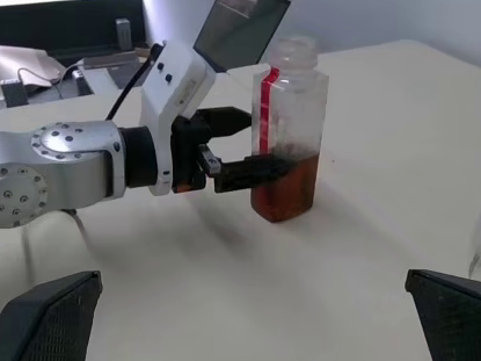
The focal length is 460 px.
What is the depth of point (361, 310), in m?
0.336
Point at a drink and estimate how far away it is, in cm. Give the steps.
Position in the image: (279, 201)
Edge pixels: (259, 213), (316, 177)
Size in pixels = √((316 − 259)² + (213 − 177)²) = 67 px
Real size ≈ 6.1 cm
Depth = focal length × real size / size in pixels = 460 × 6.1 / 67 = 41.9 cm
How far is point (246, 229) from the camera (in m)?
0.417
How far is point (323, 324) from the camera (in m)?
0.327
